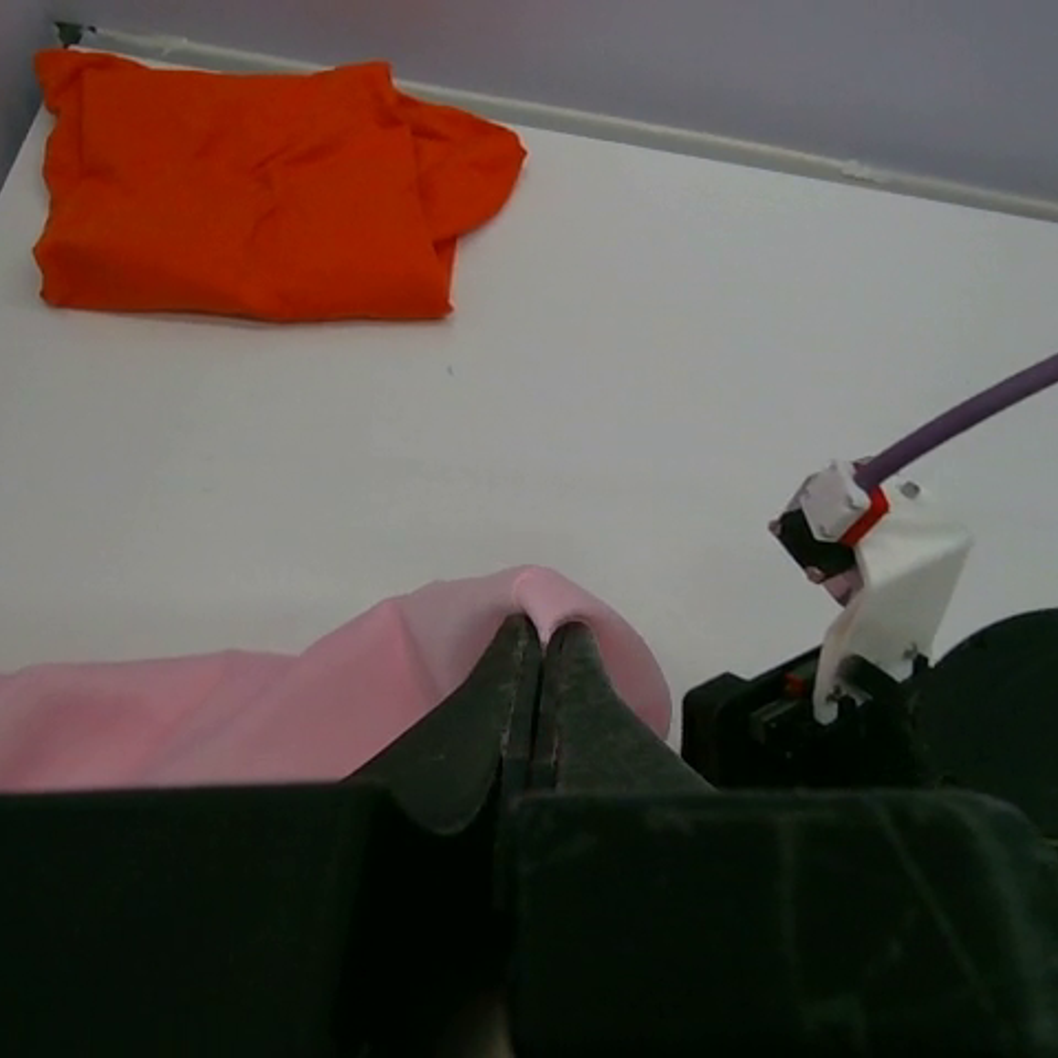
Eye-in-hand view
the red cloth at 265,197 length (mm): 280
